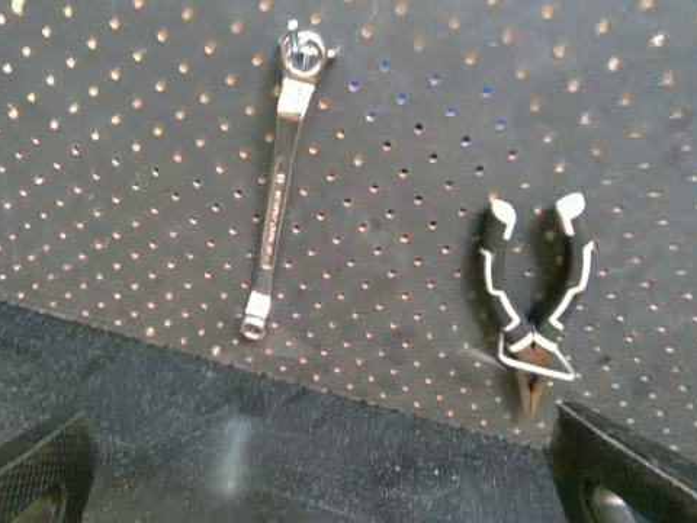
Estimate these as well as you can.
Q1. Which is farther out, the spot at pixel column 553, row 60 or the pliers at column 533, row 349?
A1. pliers at column 533, row 349

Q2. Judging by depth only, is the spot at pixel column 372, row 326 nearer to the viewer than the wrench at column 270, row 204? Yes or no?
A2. No.

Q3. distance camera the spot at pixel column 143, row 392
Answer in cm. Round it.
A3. 32

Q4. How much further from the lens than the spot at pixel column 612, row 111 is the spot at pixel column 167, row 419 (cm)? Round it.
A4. 7

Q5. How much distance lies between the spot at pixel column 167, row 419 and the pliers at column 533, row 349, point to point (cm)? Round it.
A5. 24

